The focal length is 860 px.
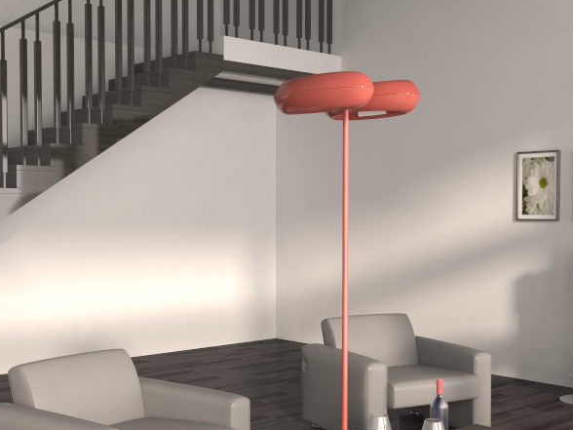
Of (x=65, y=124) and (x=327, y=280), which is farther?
(x=327, y=280)

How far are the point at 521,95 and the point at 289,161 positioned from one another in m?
2.94

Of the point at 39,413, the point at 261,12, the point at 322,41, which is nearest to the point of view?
the point at 39,413

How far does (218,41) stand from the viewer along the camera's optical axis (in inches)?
312

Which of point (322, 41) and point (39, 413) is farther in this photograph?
point (322, 41)

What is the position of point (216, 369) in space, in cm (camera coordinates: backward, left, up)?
(-774, 63, -139)

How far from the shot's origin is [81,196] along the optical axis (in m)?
8.02

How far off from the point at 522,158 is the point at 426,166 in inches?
41.1

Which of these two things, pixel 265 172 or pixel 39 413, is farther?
pixel 265 172

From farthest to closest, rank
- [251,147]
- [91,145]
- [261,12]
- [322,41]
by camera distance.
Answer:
[251,147] → [322,41] → [261,12] → [91,145]

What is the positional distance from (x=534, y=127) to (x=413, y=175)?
1.34m

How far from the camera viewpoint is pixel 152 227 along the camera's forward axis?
854cm

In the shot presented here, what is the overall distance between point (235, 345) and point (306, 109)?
22.9 feet

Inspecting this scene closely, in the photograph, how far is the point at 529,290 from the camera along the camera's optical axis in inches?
284

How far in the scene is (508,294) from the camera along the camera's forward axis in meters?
7.36

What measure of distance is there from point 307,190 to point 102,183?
222 cm

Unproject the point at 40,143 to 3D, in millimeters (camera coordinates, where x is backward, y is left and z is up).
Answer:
(-6695, 1888, 544)

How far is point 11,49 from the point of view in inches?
298

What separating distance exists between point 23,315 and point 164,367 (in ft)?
4.32

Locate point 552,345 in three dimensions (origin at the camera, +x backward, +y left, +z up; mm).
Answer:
(-7046, -2190, -1077)

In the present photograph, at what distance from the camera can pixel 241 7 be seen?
33.0ft

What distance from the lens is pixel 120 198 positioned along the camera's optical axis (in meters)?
8.29

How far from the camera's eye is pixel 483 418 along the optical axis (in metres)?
5.39
